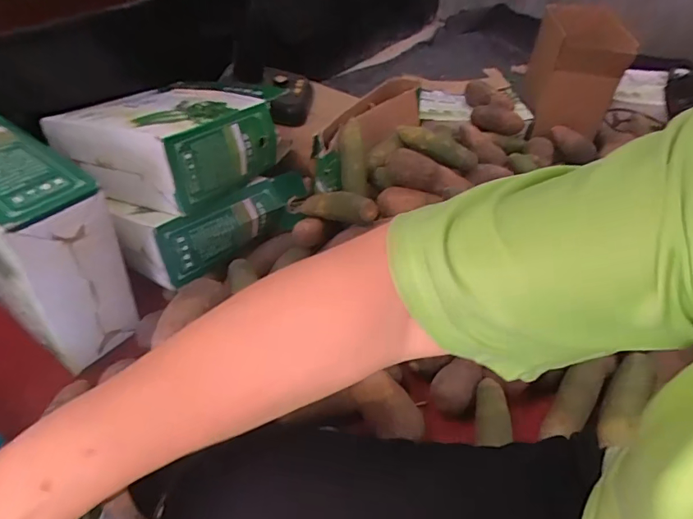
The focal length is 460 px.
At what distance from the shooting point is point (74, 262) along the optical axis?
0.663m

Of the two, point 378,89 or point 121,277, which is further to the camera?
point 378,89

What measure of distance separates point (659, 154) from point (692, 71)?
178.4 cm

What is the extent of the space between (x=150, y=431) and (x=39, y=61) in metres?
1.187

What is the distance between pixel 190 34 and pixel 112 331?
73.7cm

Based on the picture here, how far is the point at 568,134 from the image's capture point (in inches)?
53.42

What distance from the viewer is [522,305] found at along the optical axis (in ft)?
0.659

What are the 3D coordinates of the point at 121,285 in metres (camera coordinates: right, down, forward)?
(-0.380, 0.044, 0.767)

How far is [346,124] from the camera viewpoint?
3.485 ft

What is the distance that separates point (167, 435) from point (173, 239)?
65.8cm

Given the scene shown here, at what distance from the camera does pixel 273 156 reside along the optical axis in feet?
3.205

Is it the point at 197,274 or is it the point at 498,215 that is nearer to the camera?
the point at 498,215

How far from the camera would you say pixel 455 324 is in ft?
0.733

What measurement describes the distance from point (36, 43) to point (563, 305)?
1.254 meters

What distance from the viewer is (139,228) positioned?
2.653ft

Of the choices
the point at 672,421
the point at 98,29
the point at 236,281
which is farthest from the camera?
the point at 98,29

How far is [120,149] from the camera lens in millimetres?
768

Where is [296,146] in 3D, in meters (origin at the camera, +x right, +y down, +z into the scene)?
(-0.117, -0.261, 1.051)

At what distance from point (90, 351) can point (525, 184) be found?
80.4 cm

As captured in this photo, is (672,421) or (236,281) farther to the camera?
(236,281)

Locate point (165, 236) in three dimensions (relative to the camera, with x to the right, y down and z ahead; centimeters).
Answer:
(-31.7, -4.0, 79.8)

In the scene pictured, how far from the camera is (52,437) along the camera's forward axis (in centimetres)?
19.0

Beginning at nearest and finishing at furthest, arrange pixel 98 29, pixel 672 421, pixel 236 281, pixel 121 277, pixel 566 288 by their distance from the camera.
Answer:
pixel 566 288 < pixel 672 421 < pixel 121 277 < pixel 236 281 < pixel 98 29
